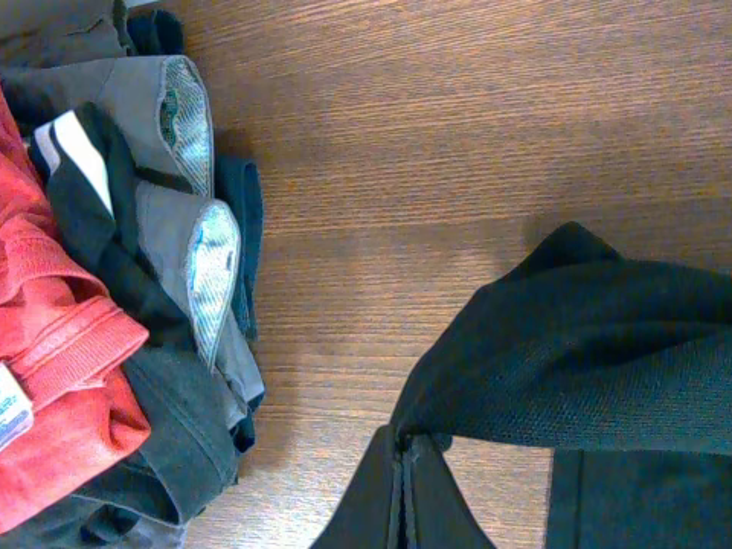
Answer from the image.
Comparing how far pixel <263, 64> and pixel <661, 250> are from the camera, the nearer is pixel <661, 250>.
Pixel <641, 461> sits 8.7 inches from the camera.
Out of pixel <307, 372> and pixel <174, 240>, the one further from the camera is pixel <307, 372>.
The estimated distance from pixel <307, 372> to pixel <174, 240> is 4.0 inches.
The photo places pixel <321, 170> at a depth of 10.8 inches.
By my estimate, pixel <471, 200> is 9.8 inches from the camera.
